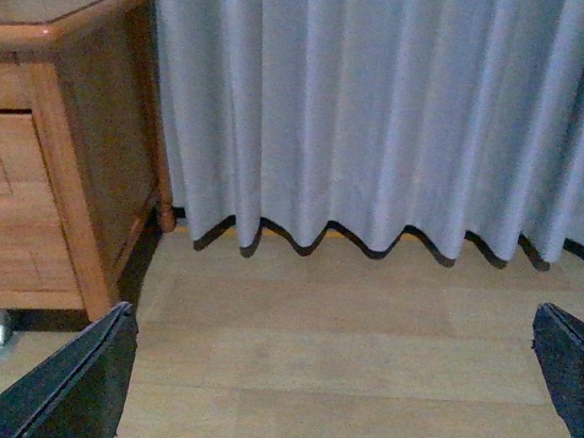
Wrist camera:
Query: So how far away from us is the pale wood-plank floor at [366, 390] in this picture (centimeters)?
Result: 73.6 centimeters
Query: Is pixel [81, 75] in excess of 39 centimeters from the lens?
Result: yes
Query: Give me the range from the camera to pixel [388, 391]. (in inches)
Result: 29.0 inches
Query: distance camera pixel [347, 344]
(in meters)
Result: 0.812 meters
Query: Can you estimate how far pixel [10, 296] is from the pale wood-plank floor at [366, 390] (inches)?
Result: 21.0 inches
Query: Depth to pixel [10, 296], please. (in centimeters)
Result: 68.8 centimeters
